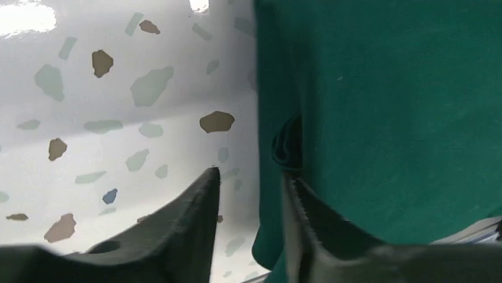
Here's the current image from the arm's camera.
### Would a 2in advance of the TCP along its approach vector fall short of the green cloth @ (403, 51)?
No

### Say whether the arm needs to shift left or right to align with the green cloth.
Right

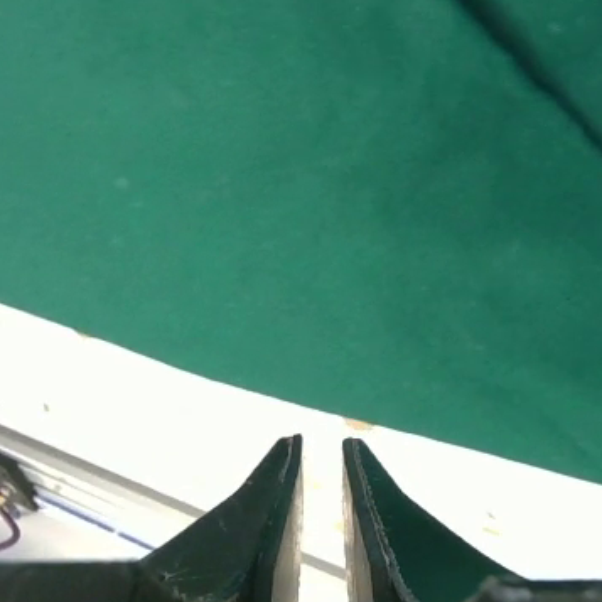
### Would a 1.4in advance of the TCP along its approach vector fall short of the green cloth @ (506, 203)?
Yes

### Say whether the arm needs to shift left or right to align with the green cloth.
Right

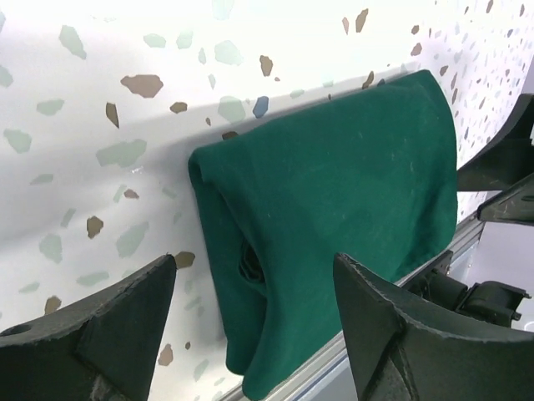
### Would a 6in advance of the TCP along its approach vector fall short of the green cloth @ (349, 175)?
No

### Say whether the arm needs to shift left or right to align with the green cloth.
Right

